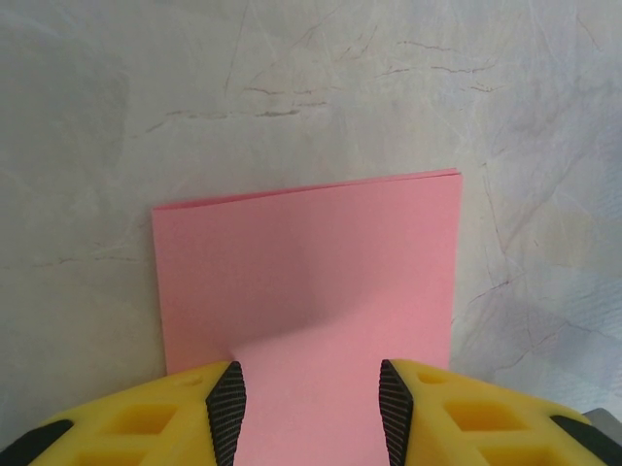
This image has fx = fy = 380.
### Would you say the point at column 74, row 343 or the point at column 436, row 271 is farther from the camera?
the point at column 436, row 271

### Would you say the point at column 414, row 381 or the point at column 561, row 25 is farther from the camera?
the point at column 561, row 25

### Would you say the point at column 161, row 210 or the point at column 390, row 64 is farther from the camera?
the point at column 390, row 64

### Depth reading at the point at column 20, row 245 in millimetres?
62 mm

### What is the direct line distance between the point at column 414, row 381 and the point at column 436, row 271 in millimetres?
60 mm

